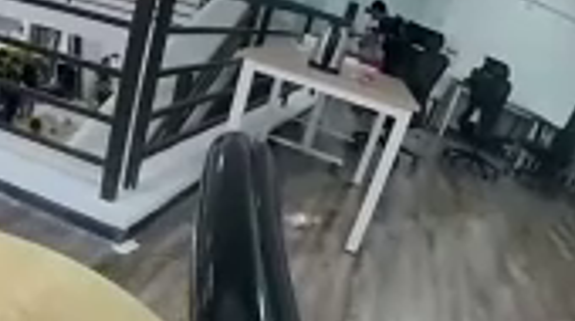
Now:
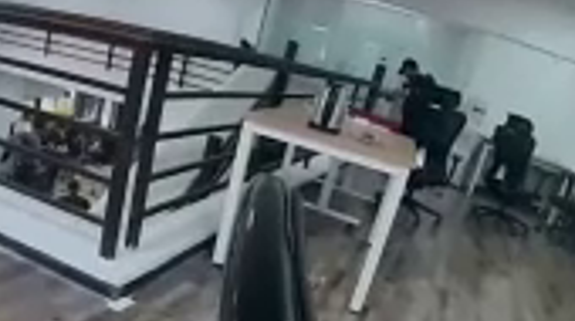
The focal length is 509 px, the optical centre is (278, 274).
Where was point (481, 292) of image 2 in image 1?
[464, 232]
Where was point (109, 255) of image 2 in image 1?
[110, 196]
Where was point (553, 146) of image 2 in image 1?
[524, 91]
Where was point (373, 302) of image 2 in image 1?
[368, 243]
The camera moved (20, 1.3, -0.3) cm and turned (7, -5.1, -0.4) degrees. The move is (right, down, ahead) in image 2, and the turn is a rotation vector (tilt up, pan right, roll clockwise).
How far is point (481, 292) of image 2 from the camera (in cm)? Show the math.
In image 1: (464, 232)
Lens distortion: too large to triangulate
Estimated depth ≈ 308.4 cm
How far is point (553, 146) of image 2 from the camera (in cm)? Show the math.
In image 1: (524, 91)
Lens distortion: too large to triangulate
Estimated depth ≈ 510.5 cm
